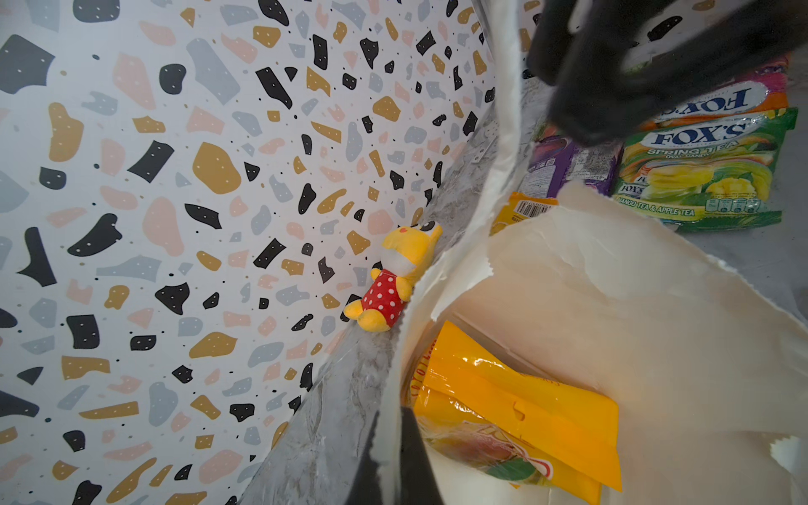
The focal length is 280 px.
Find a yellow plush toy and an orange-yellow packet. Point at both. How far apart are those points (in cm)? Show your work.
Yellow plush toy: pixel (408, 244), depth ~ 45.8 cm
Orange-yellow packet: pixel (531, 430), depth ~ 17.1 cm
Offset across the image ~ 14.1 cm
Depth offset = 45.8 - 17.1 = 28.7 cm
Straight-line distance = sqrt(offset across the image**2 + depth offset**2) = sqrt(14.1**2 + 28.7**2) = 32.0 cm
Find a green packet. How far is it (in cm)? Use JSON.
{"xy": [694, 174], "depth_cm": 29.2}
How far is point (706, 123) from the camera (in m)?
0.327
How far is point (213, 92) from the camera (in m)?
0.393
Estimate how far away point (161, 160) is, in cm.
37.4
